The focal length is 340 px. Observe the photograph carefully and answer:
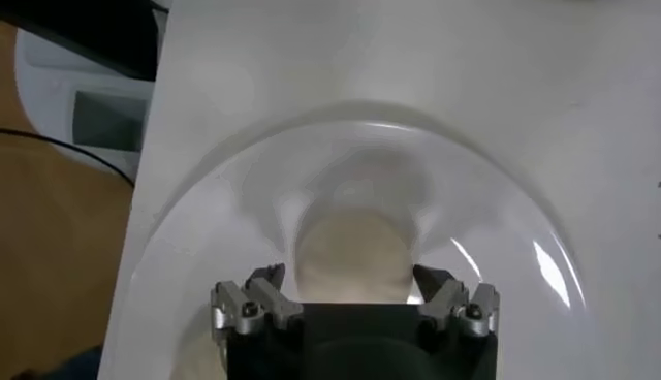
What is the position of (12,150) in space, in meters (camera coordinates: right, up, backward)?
(-0.985, 0.134, -1.042)

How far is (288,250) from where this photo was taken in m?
0.246

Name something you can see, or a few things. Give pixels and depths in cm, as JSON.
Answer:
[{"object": "baozi", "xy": [355, 253], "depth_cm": 24.4}]

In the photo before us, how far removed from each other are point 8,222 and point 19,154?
0.688 ft

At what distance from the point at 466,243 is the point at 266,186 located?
0.488ft

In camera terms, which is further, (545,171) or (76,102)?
(76,102)

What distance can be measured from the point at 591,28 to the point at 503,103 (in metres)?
0.095

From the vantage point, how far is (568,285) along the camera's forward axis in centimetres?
23.8

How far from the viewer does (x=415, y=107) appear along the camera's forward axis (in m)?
0.266

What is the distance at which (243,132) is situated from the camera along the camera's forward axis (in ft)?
0.861

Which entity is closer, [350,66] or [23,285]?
[350,66]

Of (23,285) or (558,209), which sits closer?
(558,209)

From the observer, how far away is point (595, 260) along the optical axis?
25.9cm

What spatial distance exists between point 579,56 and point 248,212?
0.933 feet

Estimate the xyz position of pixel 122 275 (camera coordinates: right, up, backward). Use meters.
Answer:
(-0.157, -0.060, -0.251)

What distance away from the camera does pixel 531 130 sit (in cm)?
26.5

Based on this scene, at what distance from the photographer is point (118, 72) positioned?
774 mm

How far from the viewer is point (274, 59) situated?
26.7cm
